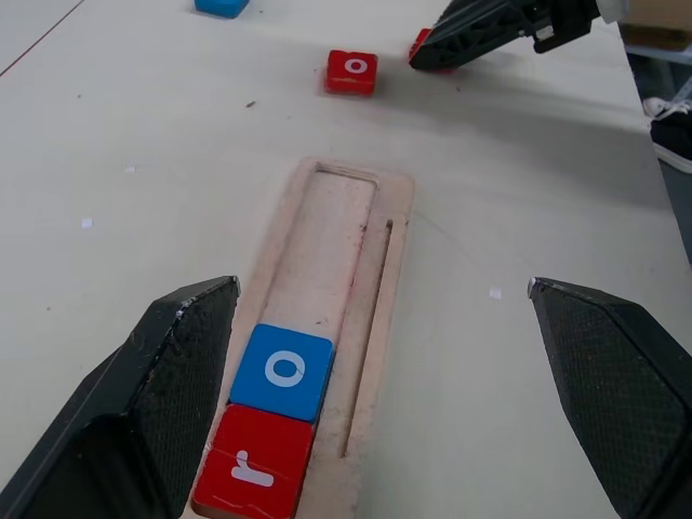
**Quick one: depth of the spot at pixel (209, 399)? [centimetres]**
Roughly 8.3 cm.

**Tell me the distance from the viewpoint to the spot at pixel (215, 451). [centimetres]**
Roughly 13.6 cm.

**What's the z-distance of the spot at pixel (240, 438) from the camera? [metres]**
Roughly 0.138 m.

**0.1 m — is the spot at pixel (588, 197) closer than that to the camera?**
No.

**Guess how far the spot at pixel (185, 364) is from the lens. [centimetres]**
Roughly 7.2 cm.

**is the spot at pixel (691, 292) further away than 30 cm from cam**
No.

